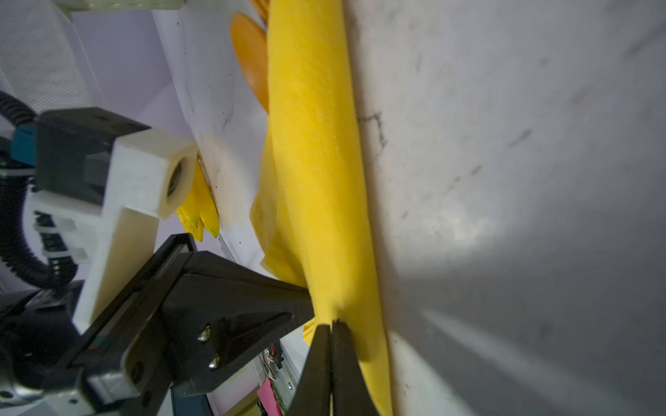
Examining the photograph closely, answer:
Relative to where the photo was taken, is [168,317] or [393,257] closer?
[393,257]

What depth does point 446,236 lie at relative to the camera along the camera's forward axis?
0.062 metres

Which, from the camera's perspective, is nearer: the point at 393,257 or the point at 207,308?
the point at 393,257

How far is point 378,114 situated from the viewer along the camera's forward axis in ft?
0.218

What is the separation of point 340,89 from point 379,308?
0.248 ft

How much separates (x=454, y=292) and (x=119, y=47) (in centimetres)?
65.1

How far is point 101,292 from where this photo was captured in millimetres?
104

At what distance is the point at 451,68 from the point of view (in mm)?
48

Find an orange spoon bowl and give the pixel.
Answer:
[252,61]

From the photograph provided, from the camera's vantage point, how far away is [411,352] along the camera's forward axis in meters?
0.089

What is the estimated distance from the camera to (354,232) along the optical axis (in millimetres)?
79

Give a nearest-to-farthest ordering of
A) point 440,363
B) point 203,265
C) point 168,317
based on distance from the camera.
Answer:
1. point 440,363
2. point 168,317
3. point 203,265

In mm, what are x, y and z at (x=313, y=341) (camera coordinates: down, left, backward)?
(45, 5, -81)

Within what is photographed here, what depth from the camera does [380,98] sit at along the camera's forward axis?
0.064 meters

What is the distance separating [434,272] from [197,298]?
0.114 m

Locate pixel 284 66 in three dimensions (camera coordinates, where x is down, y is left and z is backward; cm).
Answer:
(-3.8, 1.3, -7.0)

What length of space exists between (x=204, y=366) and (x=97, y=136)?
12.0 cm

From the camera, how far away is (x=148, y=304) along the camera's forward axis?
0.112 meters
